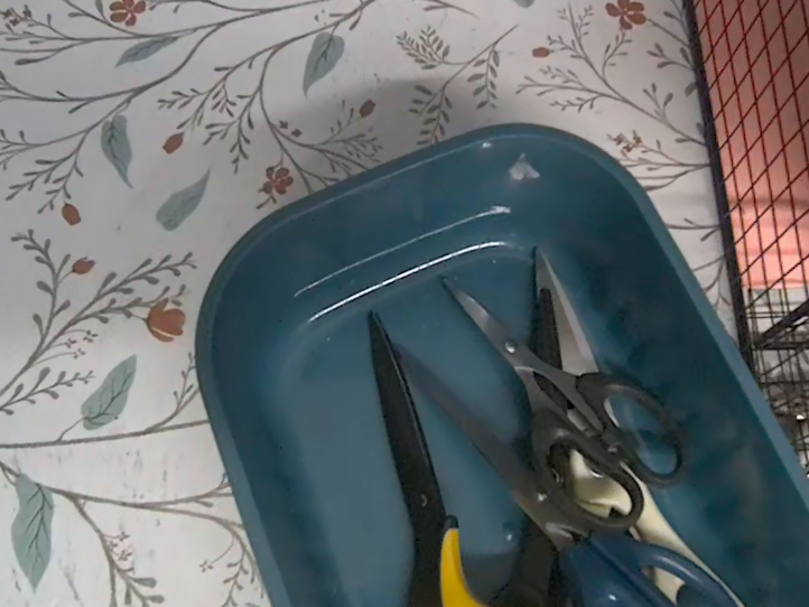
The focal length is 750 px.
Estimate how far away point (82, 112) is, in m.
0.341
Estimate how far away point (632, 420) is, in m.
0.302
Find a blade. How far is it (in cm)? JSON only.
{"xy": [397, 405], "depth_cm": 30.1}
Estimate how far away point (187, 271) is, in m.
0.320
